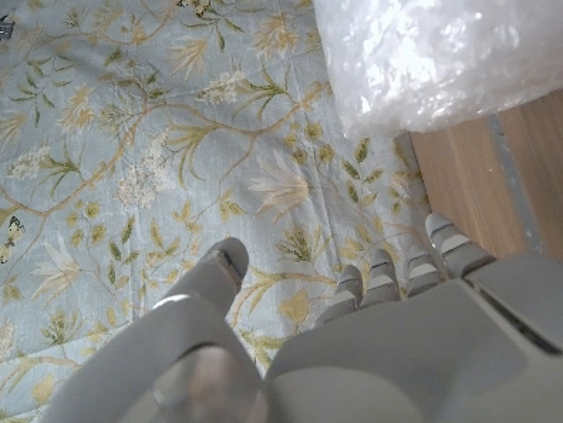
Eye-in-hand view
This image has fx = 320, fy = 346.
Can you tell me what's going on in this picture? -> A grey robotic hand reaches out over a flowery cloth, with a bundle of bubble wrap just beyond it at the upper right.
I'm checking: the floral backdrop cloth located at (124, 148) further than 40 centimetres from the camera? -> Yes.
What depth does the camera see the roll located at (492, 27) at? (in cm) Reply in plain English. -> Looks like 7.2 centimetres.
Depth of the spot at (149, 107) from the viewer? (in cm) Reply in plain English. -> It's roughly 66.5 centimetres from the lens.
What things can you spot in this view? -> There is a grey robotic hand, some clear bubble wrap, a patterned cloth and a patch of brown wood-look surface.
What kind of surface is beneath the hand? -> It is mostly a pale blue-grey fabric printed with flowers, leaves and branches, with brown wood-look surface showing at the right.
